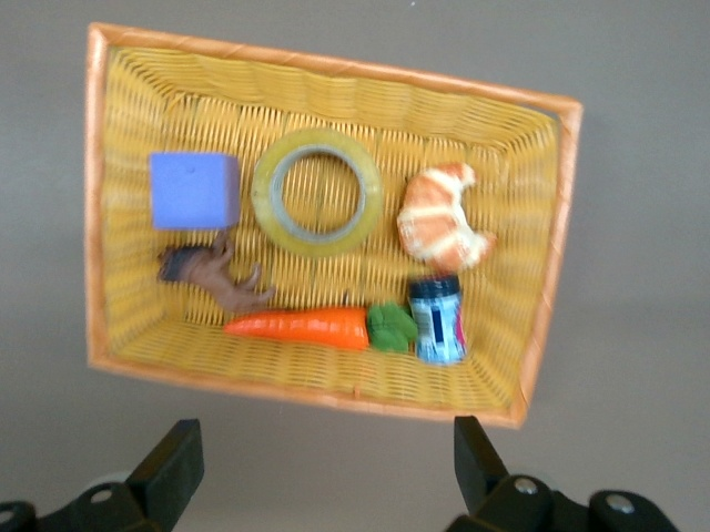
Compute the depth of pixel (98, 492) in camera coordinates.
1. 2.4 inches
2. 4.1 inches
2.
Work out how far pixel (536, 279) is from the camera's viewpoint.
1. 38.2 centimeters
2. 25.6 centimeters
1.
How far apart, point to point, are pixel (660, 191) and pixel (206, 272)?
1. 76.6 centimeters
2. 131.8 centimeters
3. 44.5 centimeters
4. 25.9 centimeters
3.
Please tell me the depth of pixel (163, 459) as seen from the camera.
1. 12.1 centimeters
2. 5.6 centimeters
1.
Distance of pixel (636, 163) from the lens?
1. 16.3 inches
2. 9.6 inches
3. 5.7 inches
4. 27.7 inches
1.
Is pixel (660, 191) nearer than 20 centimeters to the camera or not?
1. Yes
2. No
2.
